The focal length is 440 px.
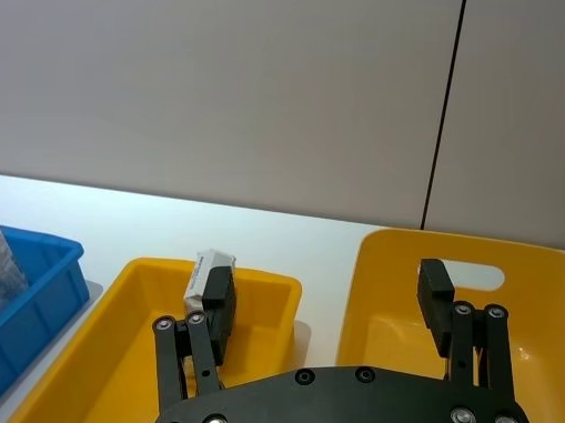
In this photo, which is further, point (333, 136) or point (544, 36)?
point (333, 136)

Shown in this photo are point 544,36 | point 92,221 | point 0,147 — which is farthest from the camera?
point 0,147

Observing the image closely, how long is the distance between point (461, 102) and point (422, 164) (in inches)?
3.64

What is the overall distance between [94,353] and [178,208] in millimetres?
282

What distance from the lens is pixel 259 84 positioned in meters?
0.520

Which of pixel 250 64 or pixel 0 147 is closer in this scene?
pixel 250 64

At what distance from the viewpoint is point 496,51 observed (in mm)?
419

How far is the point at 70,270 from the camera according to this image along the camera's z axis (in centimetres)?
46.9

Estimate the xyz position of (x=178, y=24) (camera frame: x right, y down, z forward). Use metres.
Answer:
(-0.118, -0.212, 0.501)

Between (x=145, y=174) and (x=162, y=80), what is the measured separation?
162 mm

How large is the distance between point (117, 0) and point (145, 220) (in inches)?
10.97

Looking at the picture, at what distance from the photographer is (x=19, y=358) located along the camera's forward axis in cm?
42.5

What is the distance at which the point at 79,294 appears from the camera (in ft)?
1.607

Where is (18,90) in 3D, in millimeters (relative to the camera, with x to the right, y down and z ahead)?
(-364, -168, 621)

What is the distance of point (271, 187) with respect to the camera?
61.6cm

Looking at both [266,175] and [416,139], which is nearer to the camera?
[416,139]

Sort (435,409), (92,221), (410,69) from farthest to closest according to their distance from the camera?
(92,221)
(410,69)
(435,409)

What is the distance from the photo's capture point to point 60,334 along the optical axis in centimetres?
47.1

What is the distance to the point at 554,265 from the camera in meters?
0.382

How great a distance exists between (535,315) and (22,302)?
0.488 m

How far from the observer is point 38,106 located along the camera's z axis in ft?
2.065

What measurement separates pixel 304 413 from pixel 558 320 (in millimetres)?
382

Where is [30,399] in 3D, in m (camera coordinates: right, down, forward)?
(-0.185, 0.138, 0.329)
